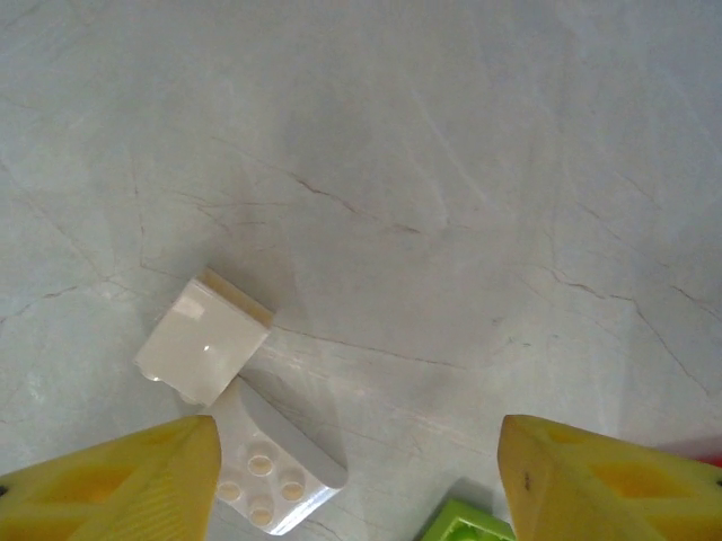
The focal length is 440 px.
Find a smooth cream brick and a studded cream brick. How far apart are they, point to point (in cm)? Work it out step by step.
Smooth cream brick: at (204, 355), depth: about 15.1 cm
Studded cream brick: at (272, 475), depth: about 16.2 cm
Difference across the image: about 5.1 cm
Depth difference = 16.2 - 15.1 = 1.1 cm
Distance = sqrt(difference across the image^2 + depth difference^2) = sqrt(5.1^2 + 1.1^2) = 5.2 cm
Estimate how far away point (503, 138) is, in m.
0.15
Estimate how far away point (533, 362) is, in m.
0.18
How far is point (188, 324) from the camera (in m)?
0.15
